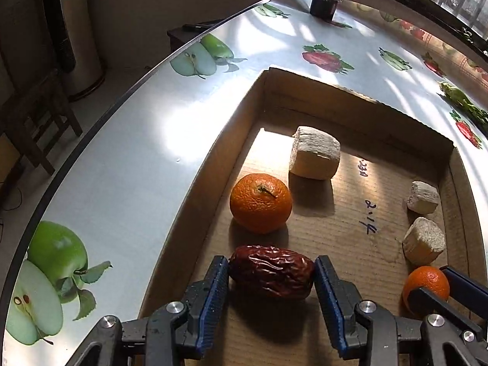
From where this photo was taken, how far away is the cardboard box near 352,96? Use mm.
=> I'd say 183 mm.
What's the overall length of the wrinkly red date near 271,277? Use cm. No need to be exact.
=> Maybe 4 cm.
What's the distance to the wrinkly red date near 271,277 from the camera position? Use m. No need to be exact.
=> I'd estimate 0.11 m.
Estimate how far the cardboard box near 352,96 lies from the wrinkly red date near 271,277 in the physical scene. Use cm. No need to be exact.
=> 16 cm or so.
